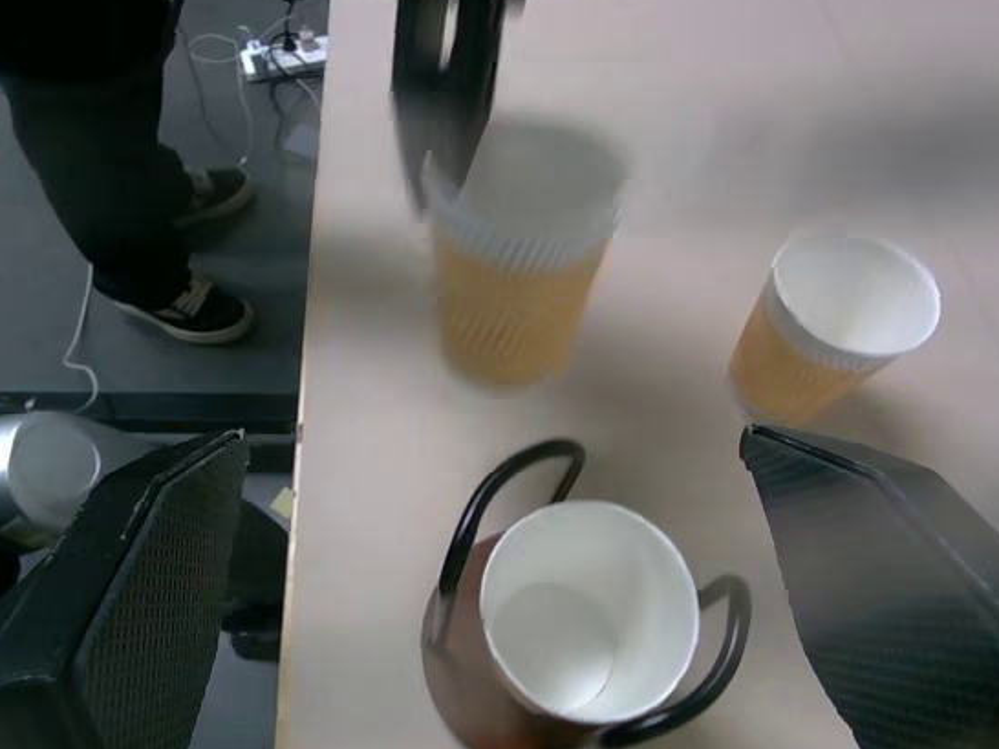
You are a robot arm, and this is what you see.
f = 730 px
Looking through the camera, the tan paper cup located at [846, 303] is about 348 millimetres away.
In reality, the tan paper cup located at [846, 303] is 67 millimetres wide.
